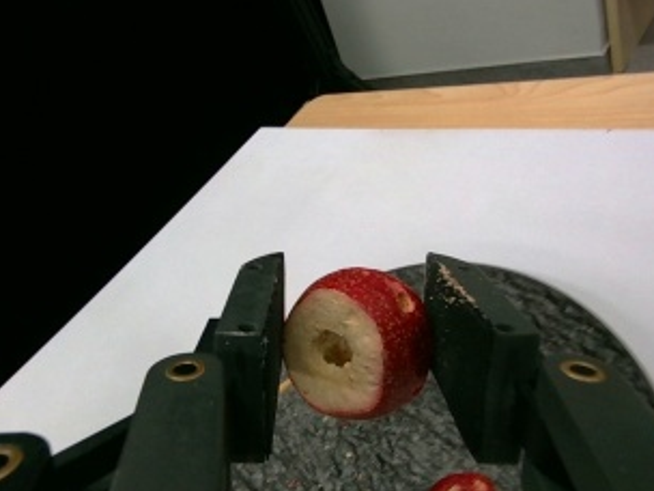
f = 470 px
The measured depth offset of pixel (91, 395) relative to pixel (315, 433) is 132 mm.
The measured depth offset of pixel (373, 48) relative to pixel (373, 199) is 1121 mm.
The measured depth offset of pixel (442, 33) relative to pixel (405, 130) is 911 mm.
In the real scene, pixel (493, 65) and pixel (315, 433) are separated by 1318 mm, point to point.
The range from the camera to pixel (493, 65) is 1323 mm.
